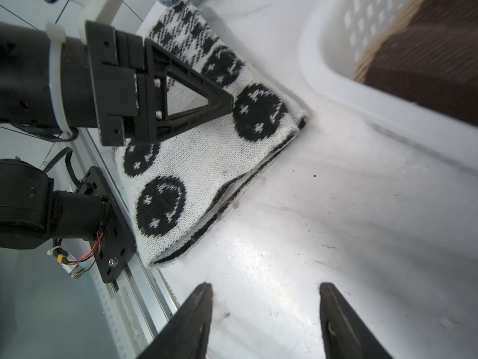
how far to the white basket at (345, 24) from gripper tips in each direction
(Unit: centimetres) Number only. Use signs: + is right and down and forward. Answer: +5, -11, +10
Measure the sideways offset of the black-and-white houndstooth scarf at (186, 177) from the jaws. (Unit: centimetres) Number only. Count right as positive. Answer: -10
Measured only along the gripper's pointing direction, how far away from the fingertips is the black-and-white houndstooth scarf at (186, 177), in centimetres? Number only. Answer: 15
